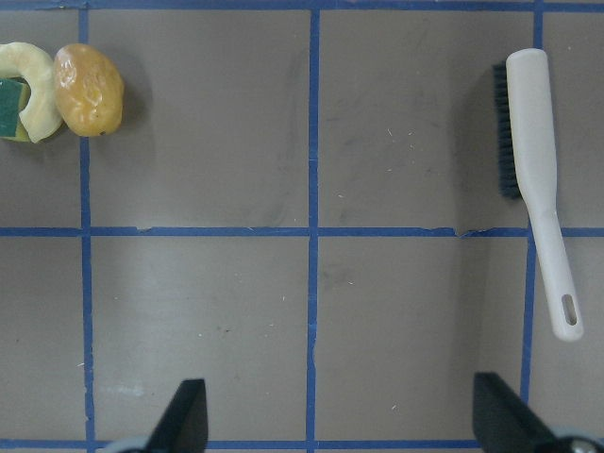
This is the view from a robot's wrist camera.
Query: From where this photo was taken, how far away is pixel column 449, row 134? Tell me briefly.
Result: Close to 18.3 inches.
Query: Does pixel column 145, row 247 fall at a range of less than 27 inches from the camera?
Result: yep
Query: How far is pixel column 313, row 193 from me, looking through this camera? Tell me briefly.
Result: That's 18.4 inches.
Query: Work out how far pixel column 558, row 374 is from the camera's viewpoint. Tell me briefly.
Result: It's 19.0 inches away.
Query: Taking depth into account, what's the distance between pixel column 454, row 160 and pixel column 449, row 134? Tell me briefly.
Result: Best guess: 1.1 inches.
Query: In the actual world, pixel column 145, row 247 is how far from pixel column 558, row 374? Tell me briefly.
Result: It comes to 18.6 inches.
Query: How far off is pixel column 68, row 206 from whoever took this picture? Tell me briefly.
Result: 18.5 inches or so.
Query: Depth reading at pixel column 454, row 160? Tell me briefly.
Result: It's 18.4 inches away.
